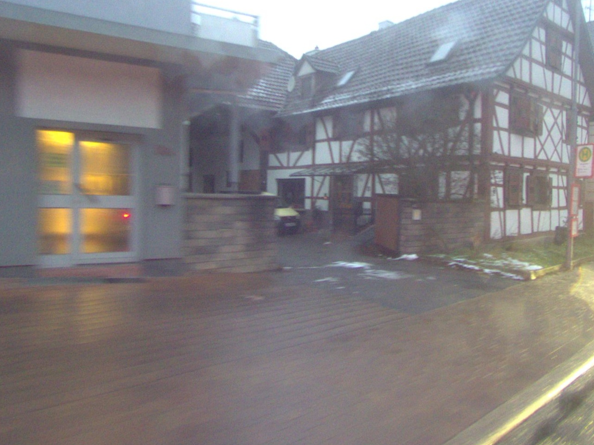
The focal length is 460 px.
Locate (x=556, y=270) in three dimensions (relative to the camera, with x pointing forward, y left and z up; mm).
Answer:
(10327, -5666, -1017)

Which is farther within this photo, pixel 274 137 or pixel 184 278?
pixel 274 137

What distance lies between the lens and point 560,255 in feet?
40.5

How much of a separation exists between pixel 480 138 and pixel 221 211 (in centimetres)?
682

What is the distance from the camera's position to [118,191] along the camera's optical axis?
712 centimetres

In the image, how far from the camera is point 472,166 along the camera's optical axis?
43.8 feet

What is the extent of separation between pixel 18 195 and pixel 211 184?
19.9 meters

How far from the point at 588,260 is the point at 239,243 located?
9.83 metres

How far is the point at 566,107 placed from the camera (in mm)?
16345

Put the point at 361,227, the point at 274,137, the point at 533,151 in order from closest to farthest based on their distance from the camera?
1. the point at 533,151
2. the point at 361,227
3. the point at 274,137

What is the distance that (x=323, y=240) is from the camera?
52.1 ft

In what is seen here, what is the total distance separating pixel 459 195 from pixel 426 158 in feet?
4.08

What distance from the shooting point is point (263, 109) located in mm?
21043

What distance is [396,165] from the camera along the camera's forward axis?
12652 millimetres

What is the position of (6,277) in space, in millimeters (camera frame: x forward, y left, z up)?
(6187, 3944, -718)

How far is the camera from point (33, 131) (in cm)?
630

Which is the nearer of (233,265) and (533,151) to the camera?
(233,265)

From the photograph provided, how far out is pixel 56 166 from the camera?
6.67 metres

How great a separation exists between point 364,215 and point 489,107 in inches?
222

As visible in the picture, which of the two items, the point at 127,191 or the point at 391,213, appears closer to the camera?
the point at 127,191

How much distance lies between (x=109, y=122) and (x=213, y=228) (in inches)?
92.2

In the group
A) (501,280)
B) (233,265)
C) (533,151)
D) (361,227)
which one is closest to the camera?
(233,265)

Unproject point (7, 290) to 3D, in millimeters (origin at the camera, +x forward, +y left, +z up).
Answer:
(5626, 3572, -808)
